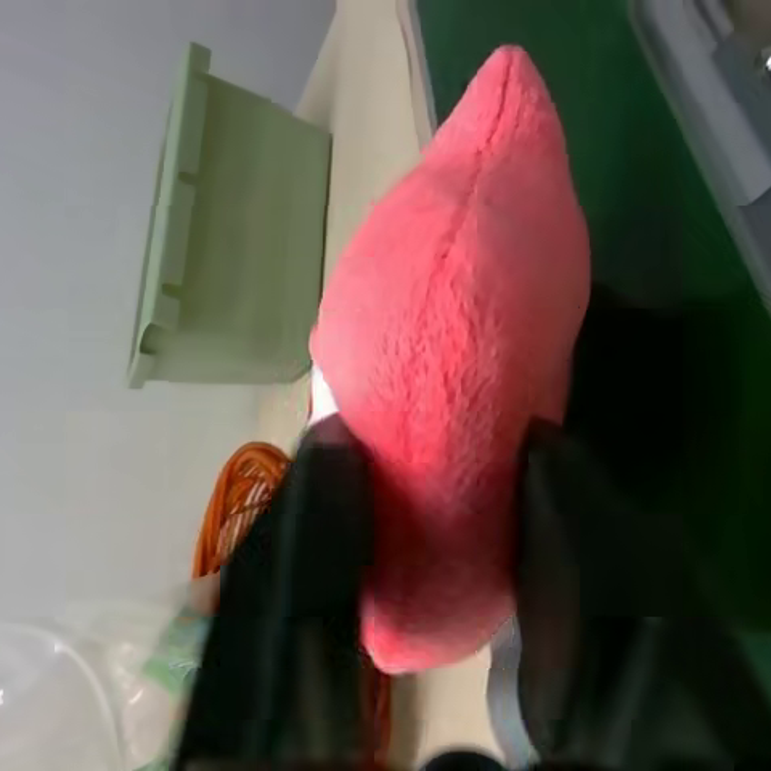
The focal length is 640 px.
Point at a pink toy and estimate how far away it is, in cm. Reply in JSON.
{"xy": [455, 304], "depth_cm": 7.8}
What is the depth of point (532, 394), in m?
0.08
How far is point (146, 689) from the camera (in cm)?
30.2
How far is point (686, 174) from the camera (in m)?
0.14
